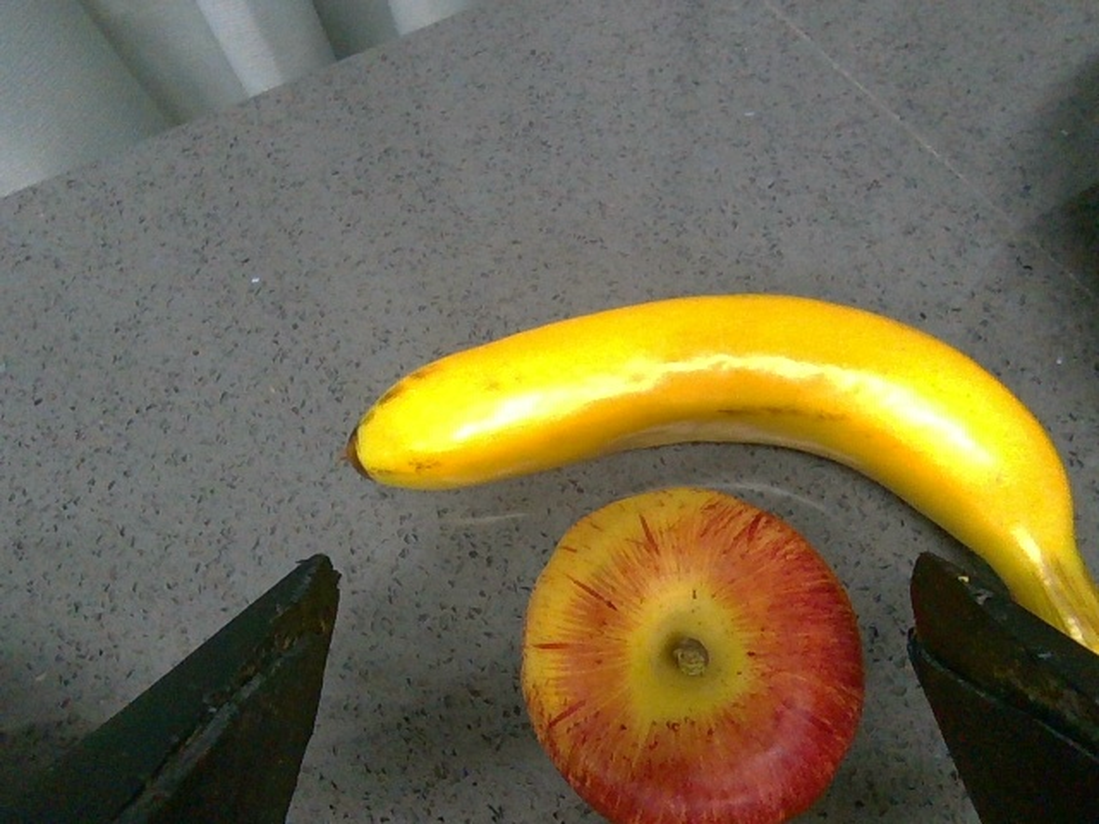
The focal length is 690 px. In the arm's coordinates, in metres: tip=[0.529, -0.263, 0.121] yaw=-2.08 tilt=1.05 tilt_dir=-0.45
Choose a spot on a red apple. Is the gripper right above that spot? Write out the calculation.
Red apple: pixel (694, 654)
Going straight down, the gripper lands at: (610, 614)
Error right in the image ≈ 0.014 m
Error up in the image ≈ -0.007 m
Image right, in the arm's axes = (cos(yaw), sin(yaw)) = (cos(-2.08), sin(-2.08)) = (-0.487, -0.873)
Image up, in the arm's axes = (-sin(yaw), cos(yaw)) = (0.873, -0.487)
Move = error right × image right + error up × image up = 0.014 × (-0.487, -0.873) + (-0.007) × (0.873, -0.487) = (-0.013, -0.009) m
New position = tip + move = (0.529, -0.263) + (-0.013, -0.009) = (0.516, -0.272) m
Distance to move = √((-0.013)² + (-0.009)²) = 0.016 m
Lined up (within 0.02 m)? 0.016 < 0.02, so yes
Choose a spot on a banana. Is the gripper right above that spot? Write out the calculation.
Banana: pixel (722, 387)
Going straight down, the gripper lands at: (610, 614)
Error right in the image ≈ 0.030 m
Error up in the image ≈ 0.063 m
Image right, in the arm's axes = (cos(yaw), sin(yaw)) = (cos(-2.08), sin(-2.08)) = (-0.487, -0.873)
Image up, in the arm's axes = (-sin(yaw), cos(yaw)) = (0.873, -0.487)
Move = error right × image right + error up × image up = 0.030 × (-0.487, -0.873) + 0.063 × (0.873, -0.487) = (0.040, -0.057) m
New position = tip + move = (0.529, -0.263) + (0.040, -0.057) = (0.569, -0.320) m
Distance to move = √(0.040² + (-0.057)²) = 0.070 m
Lined up (within 0.02 m)? 0.070 ≥ 0.02, so no
